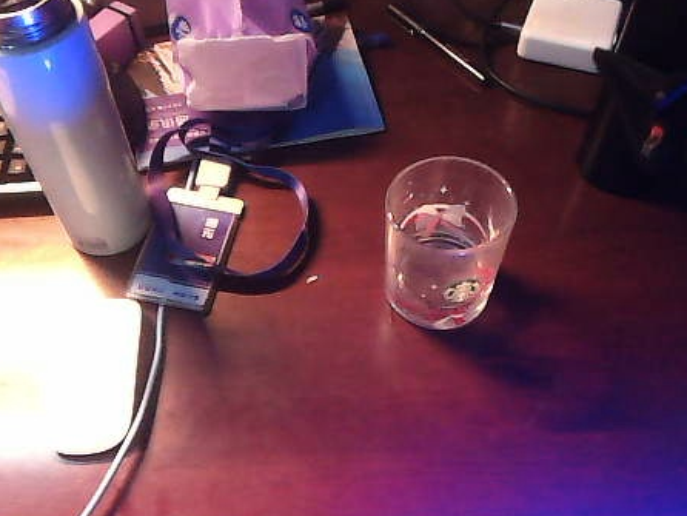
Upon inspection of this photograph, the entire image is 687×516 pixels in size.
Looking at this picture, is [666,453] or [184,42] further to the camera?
[184,42]

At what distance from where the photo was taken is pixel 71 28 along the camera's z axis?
0.385 meters

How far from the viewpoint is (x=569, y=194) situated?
0.549 m

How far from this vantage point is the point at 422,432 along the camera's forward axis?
43.4 cm

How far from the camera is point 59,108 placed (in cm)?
40.7

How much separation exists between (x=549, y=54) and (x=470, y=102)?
8.7 centimetres

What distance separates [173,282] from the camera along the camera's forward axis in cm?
49.8

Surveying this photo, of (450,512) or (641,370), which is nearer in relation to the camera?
(450,512)

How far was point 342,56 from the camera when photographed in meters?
0.632

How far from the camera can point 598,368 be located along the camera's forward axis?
0.459m

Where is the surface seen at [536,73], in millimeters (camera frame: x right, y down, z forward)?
(172, -164, 636)

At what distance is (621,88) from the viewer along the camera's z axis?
471 mm

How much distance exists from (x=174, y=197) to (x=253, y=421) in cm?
19.7

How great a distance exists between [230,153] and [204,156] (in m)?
0.021

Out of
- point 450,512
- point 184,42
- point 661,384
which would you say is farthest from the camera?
point 184,42

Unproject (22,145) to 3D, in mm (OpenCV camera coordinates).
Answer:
(-199, -69, 435)

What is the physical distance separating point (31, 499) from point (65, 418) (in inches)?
2.03

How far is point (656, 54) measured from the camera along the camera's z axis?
1.487 ft

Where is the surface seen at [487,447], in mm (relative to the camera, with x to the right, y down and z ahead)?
(89, 117, 428)

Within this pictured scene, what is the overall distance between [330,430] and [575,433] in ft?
0.498

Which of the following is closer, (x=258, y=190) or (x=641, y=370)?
(x=641, y=370)

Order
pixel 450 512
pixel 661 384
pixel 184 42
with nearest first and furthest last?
pixel 450 512 < pixel 661 384 < pixel 184 42

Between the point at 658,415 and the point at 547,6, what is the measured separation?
1.262ft
